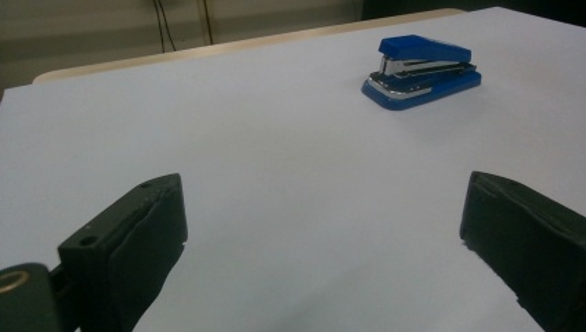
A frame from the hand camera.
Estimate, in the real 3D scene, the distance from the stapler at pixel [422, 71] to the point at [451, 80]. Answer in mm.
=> Around 42 mm, point to point.
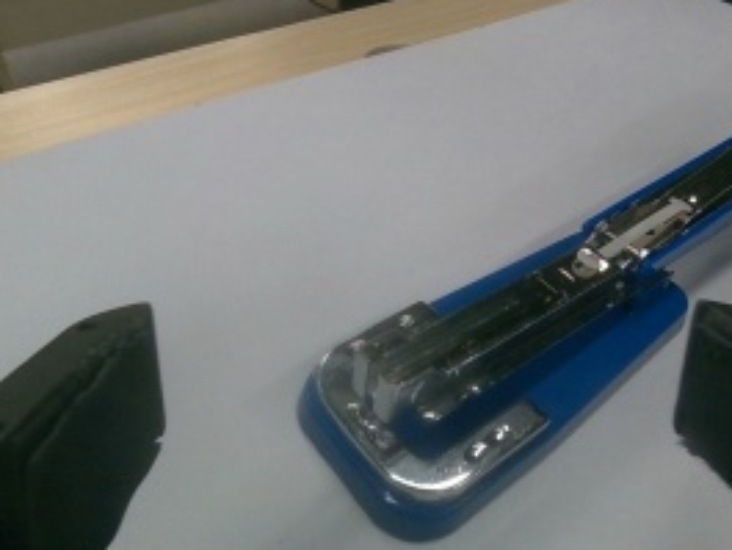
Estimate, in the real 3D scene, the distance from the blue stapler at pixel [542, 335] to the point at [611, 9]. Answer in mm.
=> Around 342 mm, point to point.
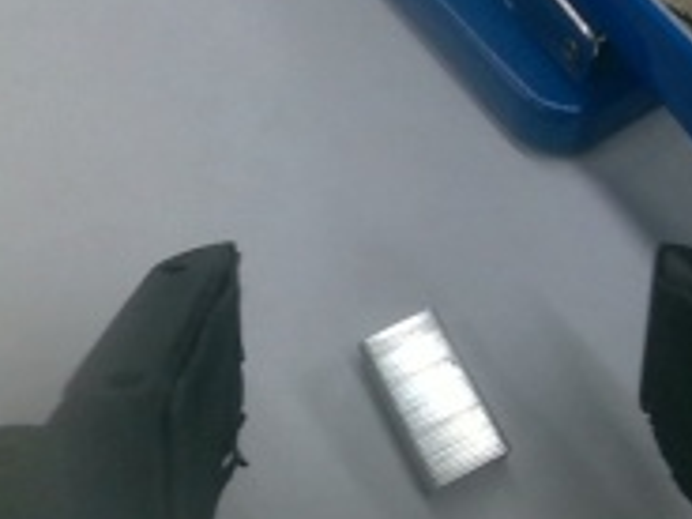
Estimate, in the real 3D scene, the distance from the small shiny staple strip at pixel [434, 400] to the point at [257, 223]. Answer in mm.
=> Around 43 mm, point to point.
